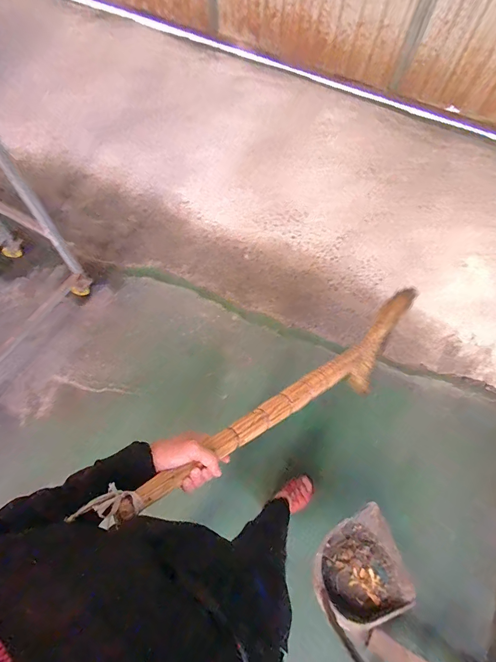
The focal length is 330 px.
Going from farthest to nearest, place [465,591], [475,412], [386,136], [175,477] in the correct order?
[386,136] → [475,412] → [465,591] → [175,477]

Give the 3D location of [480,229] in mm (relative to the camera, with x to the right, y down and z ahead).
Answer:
(1223, -531, 1741)

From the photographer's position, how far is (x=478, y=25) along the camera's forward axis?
192.0cm

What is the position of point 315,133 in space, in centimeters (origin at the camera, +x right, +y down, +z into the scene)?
(42.2, -124.5, 208.6)

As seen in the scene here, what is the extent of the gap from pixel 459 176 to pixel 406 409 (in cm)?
143.6

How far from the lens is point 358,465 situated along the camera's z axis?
1.624 meters

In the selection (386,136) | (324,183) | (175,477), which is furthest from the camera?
(386,136)

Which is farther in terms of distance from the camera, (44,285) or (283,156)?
(283,156)

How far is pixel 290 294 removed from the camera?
5.553ft

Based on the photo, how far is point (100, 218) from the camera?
6.341ft

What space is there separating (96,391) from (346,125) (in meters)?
2.188

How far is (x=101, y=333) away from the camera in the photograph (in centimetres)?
164.7

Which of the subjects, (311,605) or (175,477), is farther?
(311,605)

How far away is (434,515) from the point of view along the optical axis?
1424 mm

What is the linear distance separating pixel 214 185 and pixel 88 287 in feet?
2.925

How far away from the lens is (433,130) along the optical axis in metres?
2.299

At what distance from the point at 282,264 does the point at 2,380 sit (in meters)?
1.412

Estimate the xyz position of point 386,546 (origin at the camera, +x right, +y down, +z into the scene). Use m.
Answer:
(0.412, 0.641, 0.985)

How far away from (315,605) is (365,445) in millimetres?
693

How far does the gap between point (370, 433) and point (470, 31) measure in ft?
7.867

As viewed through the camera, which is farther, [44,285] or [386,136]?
[386,136]

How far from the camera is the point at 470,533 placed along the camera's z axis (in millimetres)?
1322

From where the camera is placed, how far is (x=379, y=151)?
2050 millimetres
